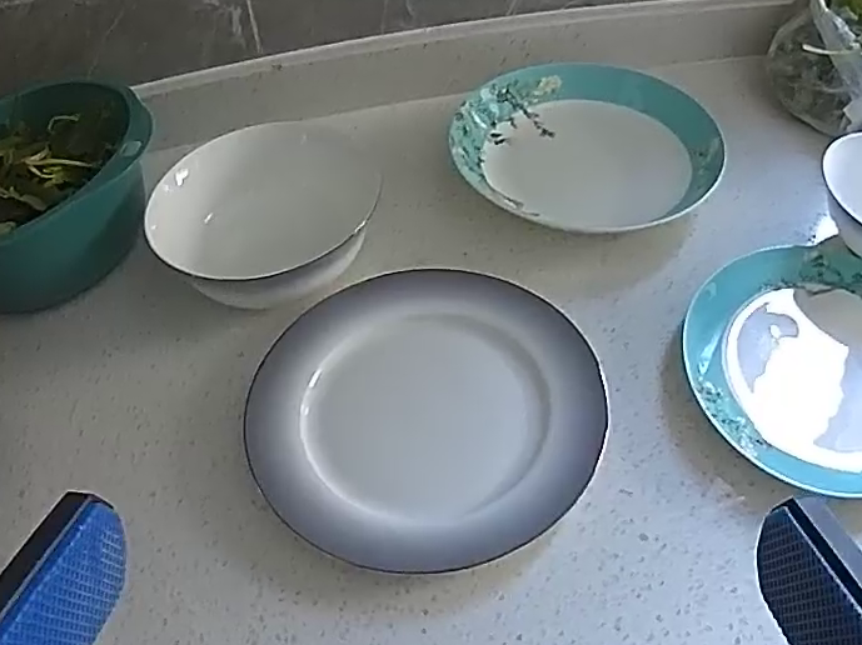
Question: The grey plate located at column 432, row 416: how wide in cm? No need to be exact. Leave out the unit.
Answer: 25

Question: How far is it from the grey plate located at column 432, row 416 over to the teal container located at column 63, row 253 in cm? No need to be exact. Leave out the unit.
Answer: 31

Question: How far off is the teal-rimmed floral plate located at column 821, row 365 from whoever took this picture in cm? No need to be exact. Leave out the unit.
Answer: 52

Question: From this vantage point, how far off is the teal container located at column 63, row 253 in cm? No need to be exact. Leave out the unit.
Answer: 56

